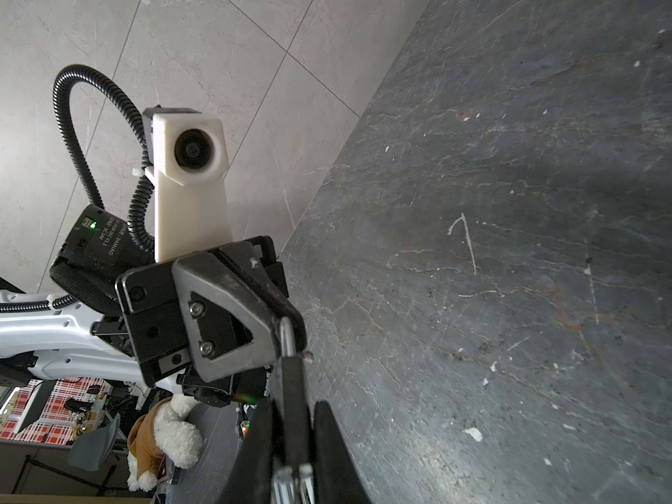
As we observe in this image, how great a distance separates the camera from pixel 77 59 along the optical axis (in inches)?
16.89

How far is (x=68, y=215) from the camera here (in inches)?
19.99

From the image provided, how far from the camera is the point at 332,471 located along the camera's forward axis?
6.3 centimetres

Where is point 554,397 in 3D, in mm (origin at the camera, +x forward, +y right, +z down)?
(219, 147, 93)

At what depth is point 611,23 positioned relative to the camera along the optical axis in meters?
0.293

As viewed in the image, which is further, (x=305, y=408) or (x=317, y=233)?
(x=317, y=233)

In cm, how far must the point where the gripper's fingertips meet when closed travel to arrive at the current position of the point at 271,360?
2.1

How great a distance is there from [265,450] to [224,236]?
0.136 meters

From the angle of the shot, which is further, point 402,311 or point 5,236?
point 5,236

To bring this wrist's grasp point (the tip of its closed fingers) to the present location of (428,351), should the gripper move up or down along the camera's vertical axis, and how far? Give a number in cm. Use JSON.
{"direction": "down", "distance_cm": 4.2}

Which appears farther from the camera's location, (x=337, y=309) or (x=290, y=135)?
(x=290, y=135)

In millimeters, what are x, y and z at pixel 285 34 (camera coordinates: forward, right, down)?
(552, -103, -406)

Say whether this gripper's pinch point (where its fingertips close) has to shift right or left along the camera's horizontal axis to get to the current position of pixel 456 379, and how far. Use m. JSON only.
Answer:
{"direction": "right", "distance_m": 0.119}

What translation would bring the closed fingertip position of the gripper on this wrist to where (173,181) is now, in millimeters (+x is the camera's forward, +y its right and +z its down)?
(43, -69, -85)

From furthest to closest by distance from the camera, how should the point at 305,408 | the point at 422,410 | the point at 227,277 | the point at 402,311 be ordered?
the point at 402,311
the point at 422,410
the point at 227,277
the point at 305,408

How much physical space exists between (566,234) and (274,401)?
263 millimetres

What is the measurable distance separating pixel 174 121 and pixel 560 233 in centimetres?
29.0

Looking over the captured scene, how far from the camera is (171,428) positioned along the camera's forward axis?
1.913ft

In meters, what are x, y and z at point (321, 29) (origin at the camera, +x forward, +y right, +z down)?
(0.576, -0.034, -0.426)

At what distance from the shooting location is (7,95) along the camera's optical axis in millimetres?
405

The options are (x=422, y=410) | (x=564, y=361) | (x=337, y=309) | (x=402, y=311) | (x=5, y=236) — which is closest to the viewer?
(x=564, y=361)

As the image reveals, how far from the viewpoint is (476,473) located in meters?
0.232

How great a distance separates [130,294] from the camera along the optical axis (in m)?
0.136

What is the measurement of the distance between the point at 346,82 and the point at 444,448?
25.27 inches

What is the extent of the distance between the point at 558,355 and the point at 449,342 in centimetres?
7.9

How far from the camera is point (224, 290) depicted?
11.9 cm

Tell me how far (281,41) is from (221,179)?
1.731ft
